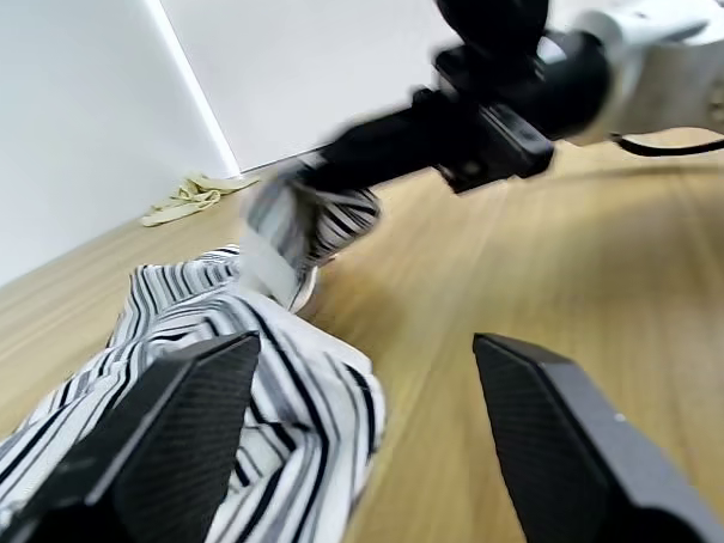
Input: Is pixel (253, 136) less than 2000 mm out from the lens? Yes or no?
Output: yes
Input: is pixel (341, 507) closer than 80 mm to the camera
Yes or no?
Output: no
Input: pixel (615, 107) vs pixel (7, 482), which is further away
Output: pixel (615, 107)
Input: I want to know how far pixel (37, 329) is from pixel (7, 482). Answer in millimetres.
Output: 261
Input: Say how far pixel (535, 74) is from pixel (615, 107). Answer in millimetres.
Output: 62
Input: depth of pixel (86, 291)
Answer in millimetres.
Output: 448
